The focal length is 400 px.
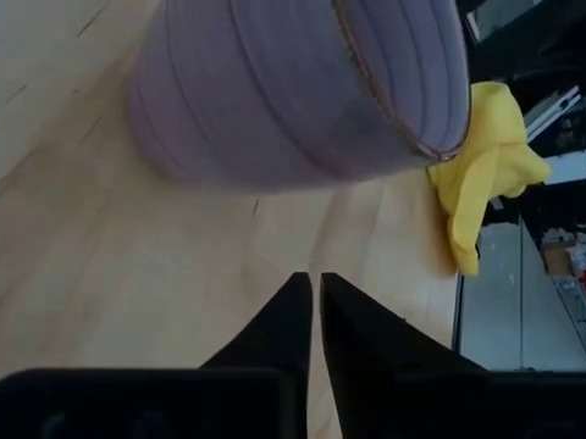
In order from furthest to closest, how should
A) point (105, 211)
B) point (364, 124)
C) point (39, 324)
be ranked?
point (105, 211), point (39, 324), point (364, 124)

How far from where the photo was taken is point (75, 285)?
0.127 meters

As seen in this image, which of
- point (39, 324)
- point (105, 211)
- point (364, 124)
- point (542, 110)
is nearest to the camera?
point (364, 124)

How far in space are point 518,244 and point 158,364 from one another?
3.991 m

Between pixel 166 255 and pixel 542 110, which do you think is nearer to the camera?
pixel 166 255

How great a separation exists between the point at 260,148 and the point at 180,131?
3.4 cm

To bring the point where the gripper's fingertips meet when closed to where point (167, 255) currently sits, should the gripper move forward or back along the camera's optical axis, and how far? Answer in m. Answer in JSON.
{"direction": "forward", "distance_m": 0.045}

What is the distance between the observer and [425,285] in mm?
326

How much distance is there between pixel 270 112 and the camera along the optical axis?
100 mm

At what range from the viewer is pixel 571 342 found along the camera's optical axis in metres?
4.381

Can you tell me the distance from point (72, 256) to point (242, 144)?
0.068 meters

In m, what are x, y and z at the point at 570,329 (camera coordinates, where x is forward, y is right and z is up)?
(4.436, 3.091, -1.231)

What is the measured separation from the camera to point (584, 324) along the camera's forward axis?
4388 mm

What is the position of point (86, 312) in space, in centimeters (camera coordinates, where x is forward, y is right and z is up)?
(12.8, -6.9, -3.1)

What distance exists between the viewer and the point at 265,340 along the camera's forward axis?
0.065m

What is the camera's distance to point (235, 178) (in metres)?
0.130

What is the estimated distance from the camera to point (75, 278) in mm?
127

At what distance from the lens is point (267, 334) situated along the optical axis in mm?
68

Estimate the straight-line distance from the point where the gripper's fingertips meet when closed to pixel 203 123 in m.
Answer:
0.060

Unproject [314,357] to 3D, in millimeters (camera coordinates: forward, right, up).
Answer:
(211, 11, -74)

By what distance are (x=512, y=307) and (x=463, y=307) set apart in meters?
3.171

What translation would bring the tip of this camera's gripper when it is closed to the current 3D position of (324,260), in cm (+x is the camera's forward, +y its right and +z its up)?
(12.1, 1.1, -0.4)

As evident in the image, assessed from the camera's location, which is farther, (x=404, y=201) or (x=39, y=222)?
(x=404, y=201)

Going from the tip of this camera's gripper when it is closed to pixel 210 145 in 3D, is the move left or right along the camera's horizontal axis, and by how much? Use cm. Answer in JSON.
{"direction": "left", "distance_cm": 3.3}

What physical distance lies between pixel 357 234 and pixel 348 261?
0.070ft

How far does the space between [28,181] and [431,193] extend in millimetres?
322

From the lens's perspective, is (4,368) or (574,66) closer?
(4,368)
